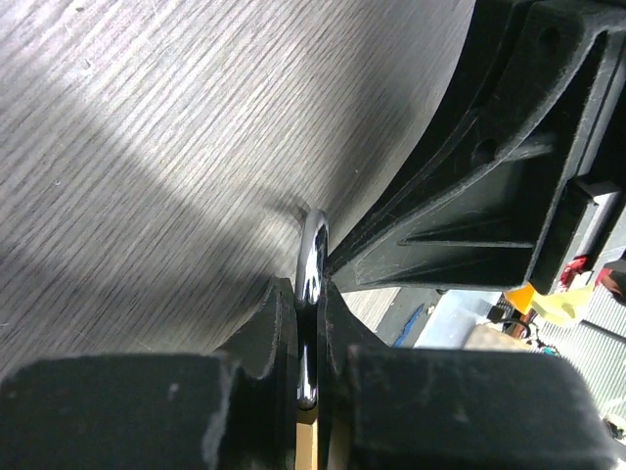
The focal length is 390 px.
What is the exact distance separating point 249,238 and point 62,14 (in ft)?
0.254

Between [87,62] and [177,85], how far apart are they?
20 mm

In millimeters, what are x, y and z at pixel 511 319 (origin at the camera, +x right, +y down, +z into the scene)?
(334, 140, 646)

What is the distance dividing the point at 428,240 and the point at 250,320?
0.078 m

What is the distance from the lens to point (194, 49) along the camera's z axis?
8.8 cm

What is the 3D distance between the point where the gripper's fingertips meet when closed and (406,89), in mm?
98

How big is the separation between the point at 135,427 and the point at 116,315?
0.263 ft

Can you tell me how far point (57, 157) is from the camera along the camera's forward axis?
0.246ft

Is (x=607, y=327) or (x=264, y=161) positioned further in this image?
(x=607, y=327)

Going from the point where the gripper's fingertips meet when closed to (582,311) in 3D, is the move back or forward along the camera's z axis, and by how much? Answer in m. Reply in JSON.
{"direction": "forward", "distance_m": 0.422}

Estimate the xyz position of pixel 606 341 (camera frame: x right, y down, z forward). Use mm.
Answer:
(1209, 430, 1566)

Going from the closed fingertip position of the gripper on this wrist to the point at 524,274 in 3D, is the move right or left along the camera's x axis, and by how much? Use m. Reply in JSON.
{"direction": "right", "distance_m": 0.084}

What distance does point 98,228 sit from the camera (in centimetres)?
8.7

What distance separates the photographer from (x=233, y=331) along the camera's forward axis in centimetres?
14.2

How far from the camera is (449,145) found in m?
0.131

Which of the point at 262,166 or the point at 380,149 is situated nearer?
the point at 262,166

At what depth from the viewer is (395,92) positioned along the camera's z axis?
16.6 cm

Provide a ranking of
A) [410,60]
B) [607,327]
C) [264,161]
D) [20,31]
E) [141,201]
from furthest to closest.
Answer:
[607,327], [410,60], [264,161], [141,201], [20,31]

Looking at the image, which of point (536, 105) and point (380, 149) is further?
point (380, 149)

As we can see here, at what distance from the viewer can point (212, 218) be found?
0.371 ft

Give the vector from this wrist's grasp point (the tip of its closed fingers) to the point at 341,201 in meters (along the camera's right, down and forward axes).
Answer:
(0.015, -0.034, 0.017)

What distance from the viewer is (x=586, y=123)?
0.109m

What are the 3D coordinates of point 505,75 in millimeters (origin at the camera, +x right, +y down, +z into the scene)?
(58, -49, 115)

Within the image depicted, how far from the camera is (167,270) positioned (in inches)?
4.23

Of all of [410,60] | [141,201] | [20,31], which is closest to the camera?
[20,31]

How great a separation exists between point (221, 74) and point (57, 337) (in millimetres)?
75

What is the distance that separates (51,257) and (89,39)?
45mm
